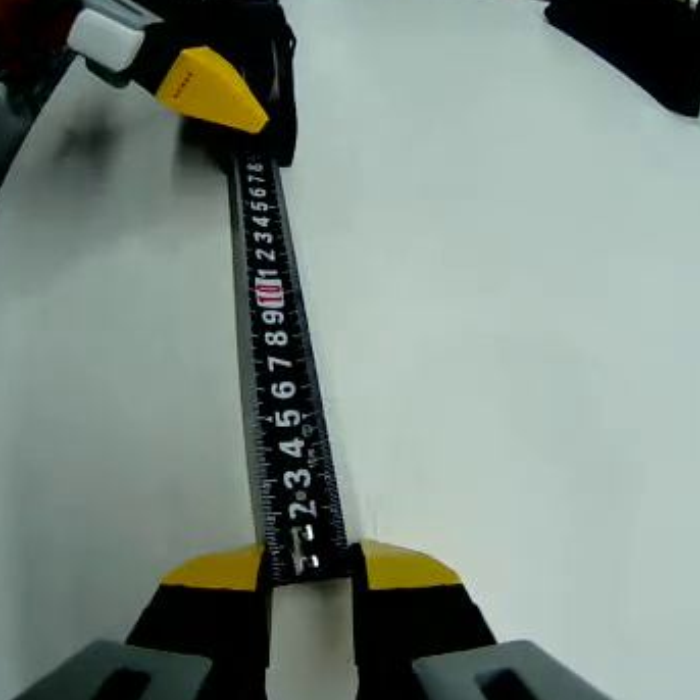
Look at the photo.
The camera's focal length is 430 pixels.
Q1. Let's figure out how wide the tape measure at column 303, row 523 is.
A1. Close to 2.3 cm.

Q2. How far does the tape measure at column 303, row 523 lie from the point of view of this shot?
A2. Close to 11.7 cm.

